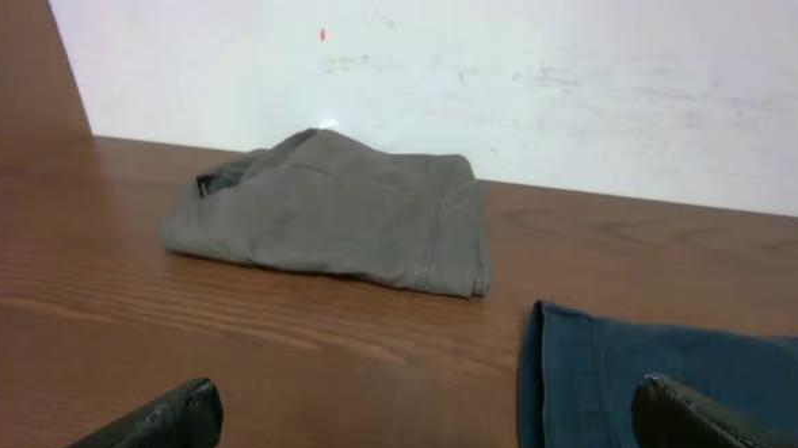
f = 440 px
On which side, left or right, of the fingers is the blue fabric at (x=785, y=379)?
right
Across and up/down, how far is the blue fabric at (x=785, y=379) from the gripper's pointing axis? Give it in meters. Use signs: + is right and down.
[0.257, 0.153]
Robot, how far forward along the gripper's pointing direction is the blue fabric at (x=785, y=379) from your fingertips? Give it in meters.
0.169
